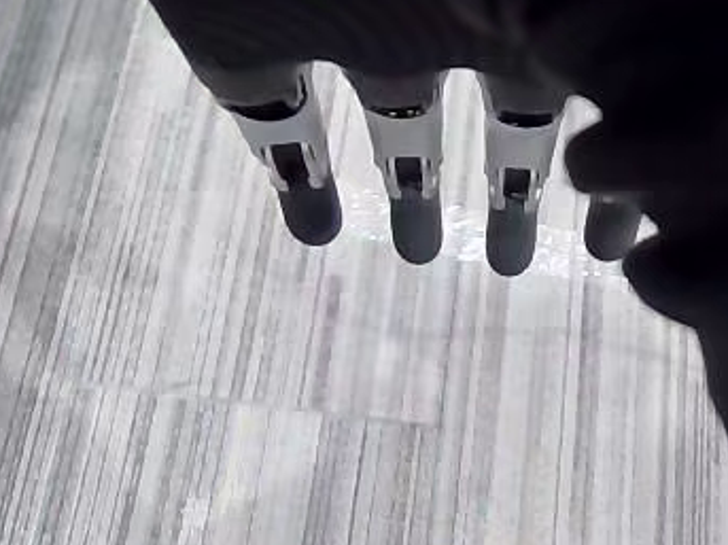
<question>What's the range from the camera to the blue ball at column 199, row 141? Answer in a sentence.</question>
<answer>I can't answer that: there isn't a blue ball in the photo.</answer>
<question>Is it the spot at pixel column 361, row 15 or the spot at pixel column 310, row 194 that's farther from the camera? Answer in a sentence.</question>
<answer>When the spot at pixel column 361, row 15 and the spot at pixel column 310, row 194 are compared by camera distance, the farther is the spot at pixel column 310, row 194.</answer>
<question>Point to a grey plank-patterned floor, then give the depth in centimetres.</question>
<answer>column 213, row 418, 60.9 cm</answer>
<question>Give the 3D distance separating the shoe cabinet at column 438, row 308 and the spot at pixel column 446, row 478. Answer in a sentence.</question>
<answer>No shoe cabinet in view, so I can't say.</answer>
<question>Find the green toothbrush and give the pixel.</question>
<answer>This photo doesn't show any green toothbrush.</answer>
